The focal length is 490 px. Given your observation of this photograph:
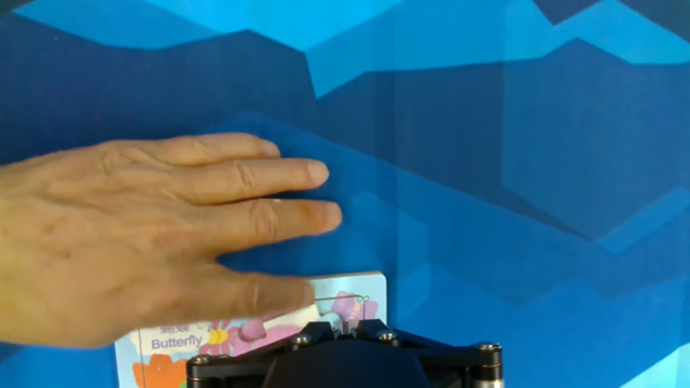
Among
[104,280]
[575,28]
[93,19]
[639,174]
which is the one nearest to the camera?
[104,280]

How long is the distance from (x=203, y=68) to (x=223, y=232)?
0.090 metres

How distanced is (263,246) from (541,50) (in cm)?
19.6

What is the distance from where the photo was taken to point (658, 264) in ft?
1.091

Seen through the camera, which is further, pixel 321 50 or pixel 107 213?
pixel 321 50

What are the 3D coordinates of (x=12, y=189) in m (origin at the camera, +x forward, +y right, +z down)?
(0.184, -0.127, -0.004)

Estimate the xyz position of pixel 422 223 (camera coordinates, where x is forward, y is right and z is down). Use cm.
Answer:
(28.9, 4.3, 1.3)

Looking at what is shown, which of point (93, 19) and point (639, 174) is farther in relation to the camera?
point (639, 174)

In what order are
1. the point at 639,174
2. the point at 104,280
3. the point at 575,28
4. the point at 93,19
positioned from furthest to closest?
the point at 639,174
the point at 575,28
the point at 93,19
the point at 104,280

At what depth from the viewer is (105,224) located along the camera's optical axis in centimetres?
19.0

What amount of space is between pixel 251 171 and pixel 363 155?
0.073m

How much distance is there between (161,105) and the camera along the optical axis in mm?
245

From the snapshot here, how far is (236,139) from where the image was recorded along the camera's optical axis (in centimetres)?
23.4

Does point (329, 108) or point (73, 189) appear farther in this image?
point (329, 108)

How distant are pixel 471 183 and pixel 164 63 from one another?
18.1cm

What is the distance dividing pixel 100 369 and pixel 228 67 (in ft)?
0.573

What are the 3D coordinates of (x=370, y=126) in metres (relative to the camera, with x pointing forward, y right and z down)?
(0.271, 0.012, -0.041)

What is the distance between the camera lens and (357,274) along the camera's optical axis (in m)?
0.285

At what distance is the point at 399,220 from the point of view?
11.23 inches

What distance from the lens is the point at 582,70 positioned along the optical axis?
0.293m

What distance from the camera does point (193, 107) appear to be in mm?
248

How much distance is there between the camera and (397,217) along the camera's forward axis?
285 mm

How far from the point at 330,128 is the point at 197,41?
0.080m
